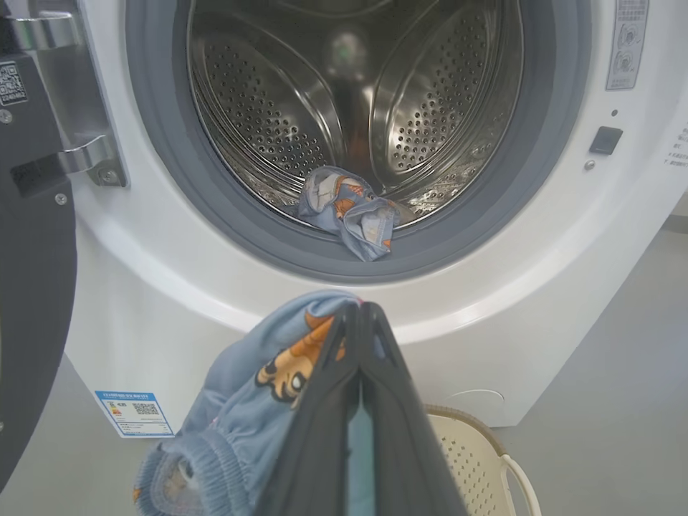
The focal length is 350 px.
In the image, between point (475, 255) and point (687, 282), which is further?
point (687, 282)

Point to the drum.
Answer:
[256,108]

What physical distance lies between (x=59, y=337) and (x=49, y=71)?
0.555 ft

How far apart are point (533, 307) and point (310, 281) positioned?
0.238m

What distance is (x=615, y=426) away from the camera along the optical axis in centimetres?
56.3

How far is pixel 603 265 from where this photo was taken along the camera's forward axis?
34.0 cm

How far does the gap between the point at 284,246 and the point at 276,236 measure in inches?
0.45

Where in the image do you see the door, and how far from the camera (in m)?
[19,287], 0.209 m

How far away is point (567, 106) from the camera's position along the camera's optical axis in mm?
254

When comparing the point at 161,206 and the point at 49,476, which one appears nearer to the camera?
the point at 161,206

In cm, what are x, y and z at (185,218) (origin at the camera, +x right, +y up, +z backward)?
(-12.9, 3.3, -29.7)

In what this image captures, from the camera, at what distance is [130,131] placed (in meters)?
0.247

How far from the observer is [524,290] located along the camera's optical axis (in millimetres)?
356

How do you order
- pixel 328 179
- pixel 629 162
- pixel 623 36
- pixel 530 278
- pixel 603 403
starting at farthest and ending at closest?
pixel 603 403, pixel 328 179, pixel 530 278, pixel 629 162, pixel 623 36

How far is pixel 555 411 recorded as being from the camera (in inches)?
22.75

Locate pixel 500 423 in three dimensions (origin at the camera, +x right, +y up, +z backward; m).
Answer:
(0.243, -0.257, -0.541)

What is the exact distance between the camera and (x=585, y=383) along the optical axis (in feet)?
2.056

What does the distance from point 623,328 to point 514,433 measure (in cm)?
42.4

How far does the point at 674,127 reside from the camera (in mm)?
253
